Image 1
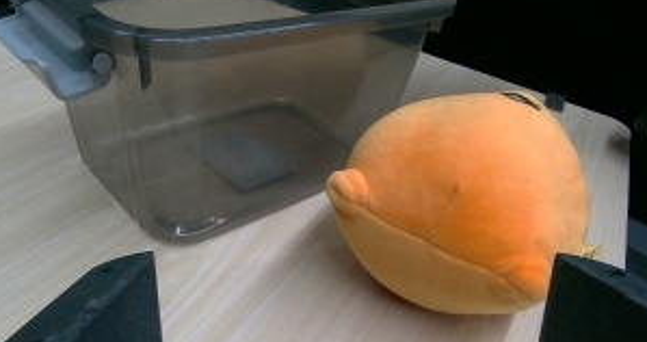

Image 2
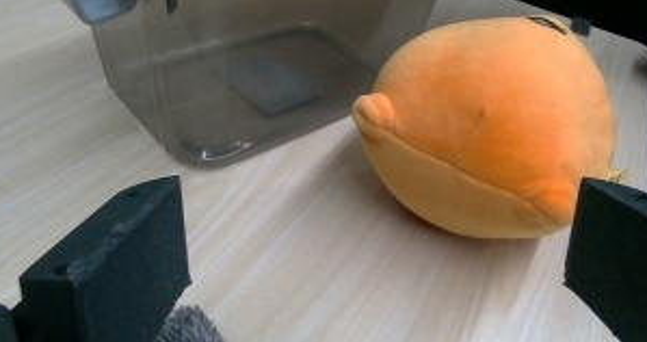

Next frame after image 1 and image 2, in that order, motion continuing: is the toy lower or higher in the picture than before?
higher
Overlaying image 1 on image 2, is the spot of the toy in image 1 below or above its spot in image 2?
below
